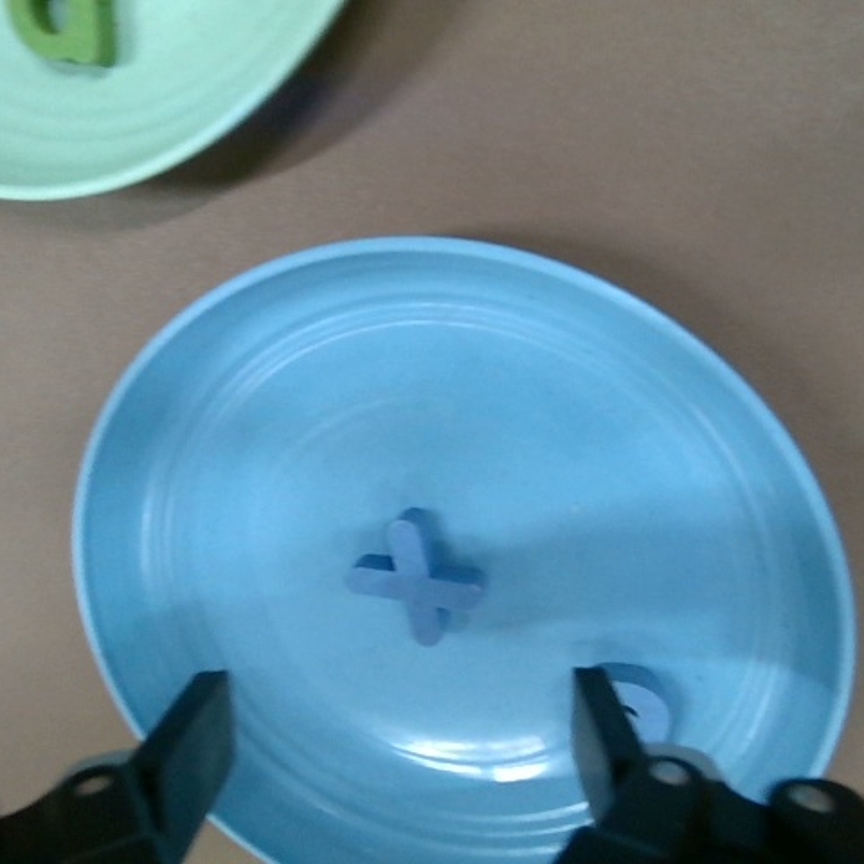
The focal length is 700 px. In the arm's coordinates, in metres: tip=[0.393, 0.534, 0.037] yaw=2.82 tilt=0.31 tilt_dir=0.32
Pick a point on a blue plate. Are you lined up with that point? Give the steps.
Blue plate: pixel (231, 450)
Going straight down, the gripper lands at: (434, 623)
Error right in the picture ≈ -0.058 m
Error up in the picture ≈ 0.045 m
Picture right, in the arm's axes = (cos(yaw), sin(yaw)) = (cos(2.82), sin(2.82)) = (-0.949, 0.316)
Picture up, in the arm's axes = (-sin(yaw), cos(yaw)) = (-0.316, -0.949)
Move = error right · picture right + error up · picture up = -0.058 · (-0.949, 0.316) + 0.045 · (-0.316, -0.949) = (0.041, -0.061) m
Goal = tip + move = (0.393, 0.534) + (0.041, -0.061) = (0.434, 0.473) m
Distance to move = √(0.041² + (-0.061)²) = 0.073 m
Lined up (within 0.02 m)? 0.073 ≥ 0.02, so no
